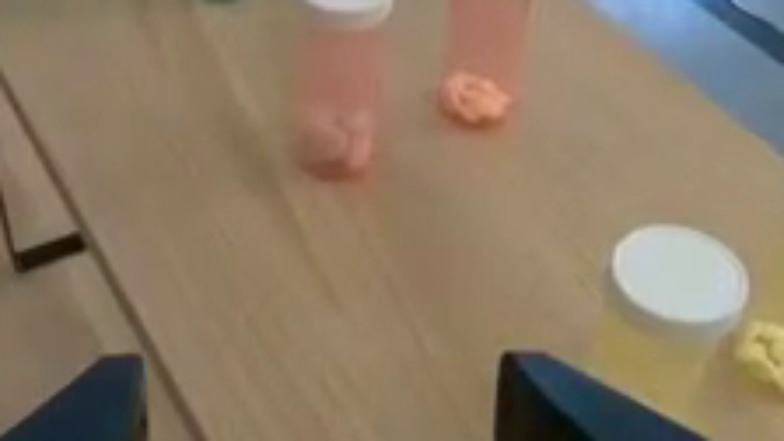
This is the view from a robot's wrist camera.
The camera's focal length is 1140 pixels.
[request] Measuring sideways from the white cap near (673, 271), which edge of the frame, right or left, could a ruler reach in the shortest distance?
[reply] right
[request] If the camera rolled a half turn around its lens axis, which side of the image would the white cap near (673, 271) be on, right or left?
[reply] left
